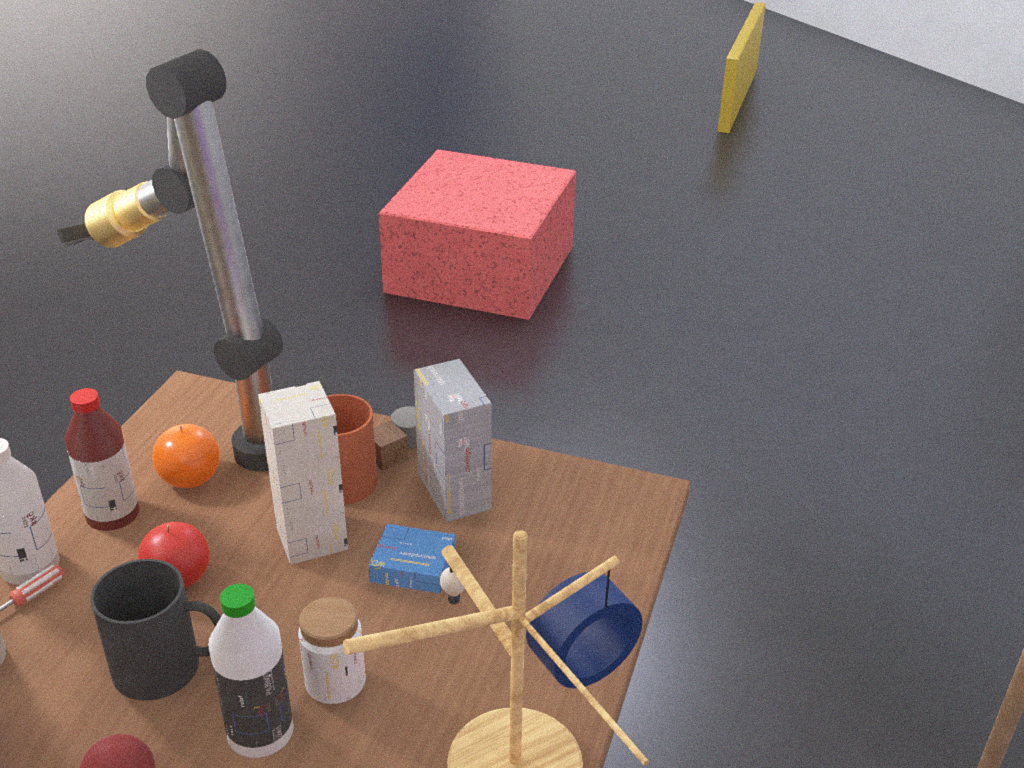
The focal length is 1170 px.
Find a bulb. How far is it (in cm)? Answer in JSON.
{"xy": [451, 586], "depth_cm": 111.9}
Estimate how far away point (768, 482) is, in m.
2.494
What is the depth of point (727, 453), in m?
2.572
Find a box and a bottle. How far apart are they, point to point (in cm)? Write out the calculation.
Box: at (453, 439), depth ≈ 134.6 cm
Bottle: at (250, 676), depth ≈ 107.1 cm
Offset across the image ≈ 26.6 cm
Depth offset = 134.6 − 107.1 = 27.5 cm
Total distance = √(offset across the image² + depth offset²) = √(26.6² + 27.5²) = 38.3 cm
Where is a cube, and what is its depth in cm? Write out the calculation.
Position in the image: (390, 445)
Edge pixels: (389, 421), (392, 466)
Size in pixels = √((392 − 389)² + (466 − 421)²) = 45 px
Real size ≈ 5.8 cm
Distance from the camera = focal length × real size / size in pixels = 1170 × 5.8 / 45 = 150.8 cm
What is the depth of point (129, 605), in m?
1.220
